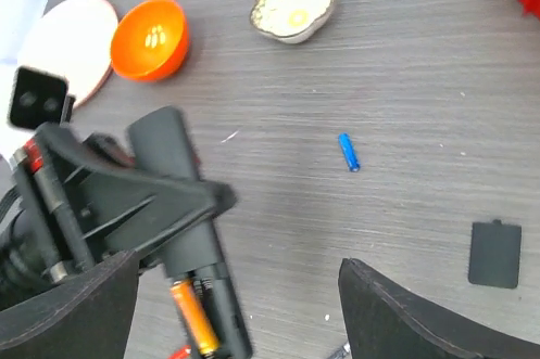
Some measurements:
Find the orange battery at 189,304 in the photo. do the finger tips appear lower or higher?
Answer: higher
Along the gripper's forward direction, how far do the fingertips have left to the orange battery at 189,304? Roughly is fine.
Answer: ~3 centimeters
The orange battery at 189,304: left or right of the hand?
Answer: left
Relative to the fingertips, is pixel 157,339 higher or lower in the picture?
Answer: lower
